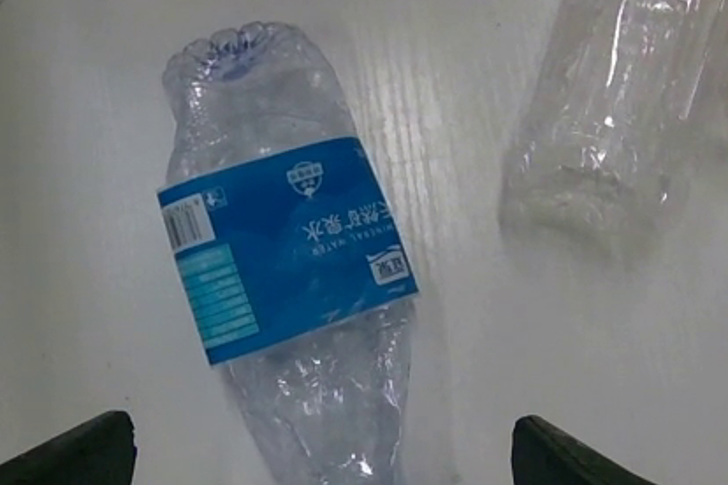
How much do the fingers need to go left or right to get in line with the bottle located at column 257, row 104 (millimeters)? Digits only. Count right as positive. -26
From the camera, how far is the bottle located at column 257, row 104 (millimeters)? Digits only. 239
